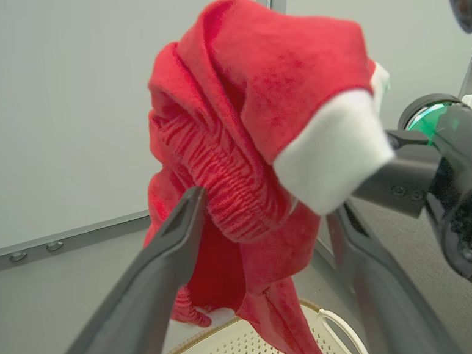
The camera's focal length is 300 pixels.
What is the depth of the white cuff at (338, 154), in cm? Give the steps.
True size ≈ 2.0 cm
Opposite edges: (309, 121), (363, 181)
Apparent size = √((363 - 309)² + (181 - 121)²) = 81 px
Distance from the camera = focal length × true size / apparent size = 300 × 2.0 / 81 = 7.4 cm
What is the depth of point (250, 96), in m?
0.09
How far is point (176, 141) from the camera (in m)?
0.11
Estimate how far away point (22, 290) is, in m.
0.69
